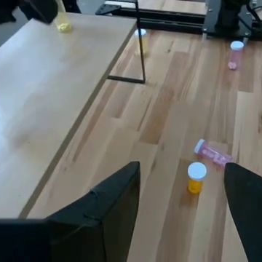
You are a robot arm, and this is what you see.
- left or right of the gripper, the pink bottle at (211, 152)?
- right
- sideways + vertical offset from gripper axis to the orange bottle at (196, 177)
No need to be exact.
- right by 32 mm and down by 116 mm
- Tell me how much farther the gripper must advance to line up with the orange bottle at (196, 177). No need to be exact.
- about 195 mm
